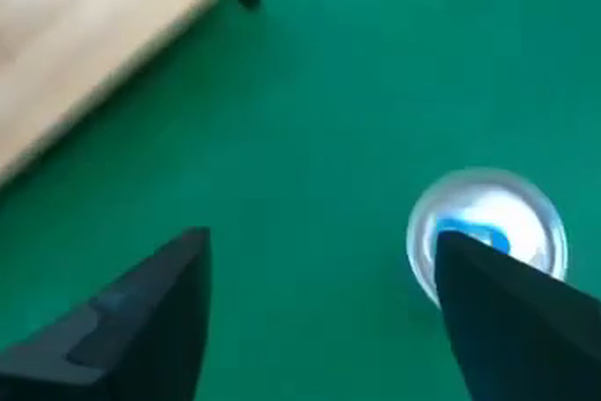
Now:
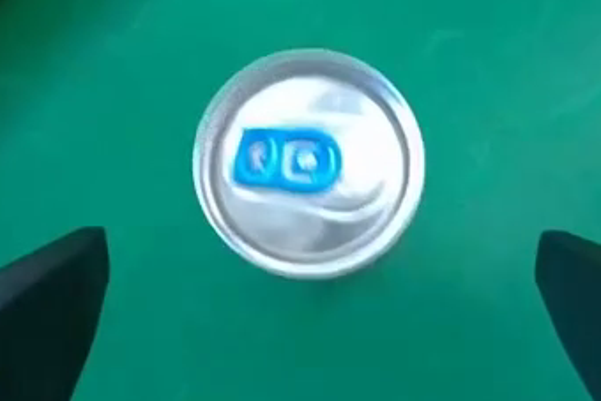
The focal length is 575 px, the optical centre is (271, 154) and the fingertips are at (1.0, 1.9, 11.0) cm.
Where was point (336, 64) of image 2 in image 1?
[503, 182]
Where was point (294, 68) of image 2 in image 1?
[475, 182]
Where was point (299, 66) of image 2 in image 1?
[477, 179]
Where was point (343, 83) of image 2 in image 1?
[510, 197]
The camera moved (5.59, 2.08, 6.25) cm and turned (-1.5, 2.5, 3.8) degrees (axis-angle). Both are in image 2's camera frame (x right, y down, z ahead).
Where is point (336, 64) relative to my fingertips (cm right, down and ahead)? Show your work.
Match in image 1: (503, 182)
Lens distortion: small
With the camera's turn undone = (503, 182) rotated by (1.5, -2.5, -3.8) degrees = (475, 152)
Shift in x = 475 - 336 = 139 px
Pixels from centre = 475 - 271 = 204 px
Depth = (focal length · move right - pixels from centre · move ahead) / shift = (575 · 5.59 - 204 · 6.25) / 139 = (3214.25 - 1275) / 139 = 1939.25 / 139 = 14.0 cm
Right of the camera = (x - centre x) · depth / focal length = (336 - 271) · 14.0 / 575 = 1.6 cm
Down from the camera = (y - centre y) · depth / focal length = (64 - 154) · 14.0 / 575 = -2.2 cm
Offset = (right, down, depth) - fingertips = (1.6, -2.2, 14.0) - (1.0, 1.9, 11.0) = (0.6, -4.1, 3.0) cm
Would the fingertips close on that exact spot? no
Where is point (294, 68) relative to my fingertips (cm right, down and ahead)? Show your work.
Match in image 1: (475, 182)
Lens distortion: small
With the camera's turn undone = (475, 182) rotated by (1.5, -2.5, -3.8) degrees = (448, 154)
Shift in x = 448 - 294 = 154 px
Pixels from centre = 448 - 271 = 177 px
Depth = (focal length · move right - pixels from centre · move ahead) / shift = (575 · 5.59 - 177 · 6.25) / 154 = (3214.25 - 1106.25) / 154 = 2108 / 154 = 13.7 cm
Right of the camera = (x - centre x) · depth / focal length = (294 - 271) · 13.7 / 575 = 0.5 cm
Down from the camera = (y - centre y) · depth / focal length = (68 - 154) · 13.7 / 575 = -2.0 cm
Offset = (right, down, depth) - fingertips = (0.5, -2.0, 13.7) - (1.0, 1.9, 11.0) = (-0.5, -3.9, 2.7) cm
Would the fingertips close on that exact spot? no
